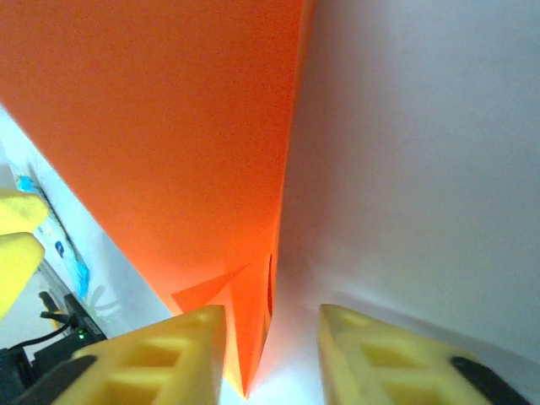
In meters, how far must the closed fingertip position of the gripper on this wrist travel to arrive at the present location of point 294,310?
0.036

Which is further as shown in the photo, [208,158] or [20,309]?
[20,309]

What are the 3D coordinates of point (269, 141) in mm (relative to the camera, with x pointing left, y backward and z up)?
(0, -102, 19)

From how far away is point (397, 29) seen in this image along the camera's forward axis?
73 mm

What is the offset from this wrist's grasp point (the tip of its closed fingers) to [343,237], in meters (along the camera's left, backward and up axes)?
(-0.022, -0.007, 0.023)

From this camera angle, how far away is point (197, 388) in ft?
0.213

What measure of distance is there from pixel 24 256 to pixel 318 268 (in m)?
0.136

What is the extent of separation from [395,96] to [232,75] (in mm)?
44

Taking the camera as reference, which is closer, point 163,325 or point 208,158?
point 163,325

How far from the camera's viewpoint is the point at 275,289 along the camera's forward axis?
0.435 feet

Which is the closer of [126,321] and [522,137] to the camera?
[522,137]

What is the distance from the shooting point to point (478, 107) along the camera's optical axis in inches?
2.63

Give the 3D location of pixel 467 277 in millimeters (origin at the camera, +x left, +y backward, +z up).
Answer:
(-48, -79, -18)

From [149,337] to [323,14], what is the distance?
3.45 inches

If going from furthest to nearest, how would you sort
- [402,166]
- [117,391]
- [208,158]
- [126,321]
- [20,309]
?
[20,309], [126,321], [208,158], [402,166], [117,391]

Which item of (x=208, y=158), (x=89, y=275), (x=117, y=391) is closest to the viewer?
(x=117, y=391)

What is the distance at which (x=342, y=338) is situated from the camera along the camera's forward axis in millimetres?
71

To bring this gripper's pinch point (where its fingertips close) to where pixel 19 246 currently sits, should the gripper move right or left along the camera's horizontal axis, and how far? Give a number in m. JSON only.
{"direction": "left", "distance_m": 0.115}

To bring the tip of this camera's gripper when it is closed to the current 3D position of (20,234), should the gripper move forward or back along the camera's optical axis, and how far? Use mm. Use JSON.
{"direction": "forward", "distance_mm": 59}

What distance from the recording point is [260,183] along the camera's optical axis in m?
0.108

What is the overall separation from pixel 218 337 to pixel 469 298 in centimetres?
6.3

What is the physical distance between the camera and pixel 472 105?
0.222 feet

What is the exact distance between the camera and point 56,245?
37.0 cm

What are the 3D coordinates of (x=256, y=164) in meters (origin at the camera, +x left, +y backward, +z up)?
(0.004, -0.105, 0.012)

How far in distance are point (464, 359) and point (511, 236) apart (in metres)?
0.028

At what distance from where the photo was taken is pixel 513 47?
60mm

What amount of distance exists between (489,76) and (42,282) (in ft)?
2.627
